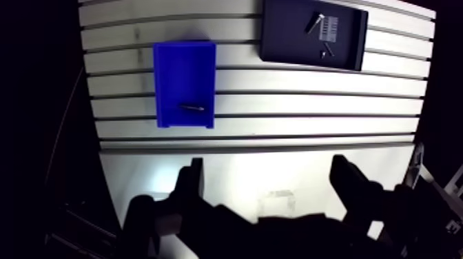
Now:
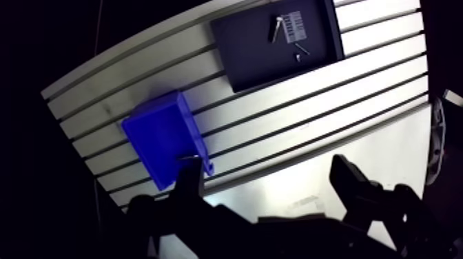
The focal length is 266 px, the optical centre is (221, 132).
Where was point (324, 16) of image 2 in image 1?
[356, 31]
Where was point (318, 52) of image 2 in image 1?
[340, 58]
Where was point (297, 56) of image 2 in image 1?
[323, 53]
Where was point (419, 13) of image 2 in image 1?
[428, 62]
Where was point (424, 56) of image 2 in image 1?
[421, 101]
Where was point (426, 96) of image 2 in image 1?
[412, 136]
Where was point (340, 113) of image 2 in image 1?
[339, 119]
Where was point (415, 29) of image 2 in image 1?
[421, 74]
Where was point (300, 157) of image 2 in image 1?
[291, 147]
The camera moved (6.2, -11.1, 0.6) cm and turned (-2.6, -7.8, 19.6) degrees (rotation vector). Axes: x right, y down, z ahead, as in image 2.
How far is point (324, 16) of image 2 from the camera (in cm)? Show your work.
In image 1: (356, 31)
Lens distortion: too large to triangulate
Depth by eye ≈ 39.5 cm
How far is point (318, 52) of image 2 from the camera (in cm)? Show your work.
In image 1: (340, 58)
Lens distortion: too large to triangulate
Depth by eye ≈ 43.3 cm
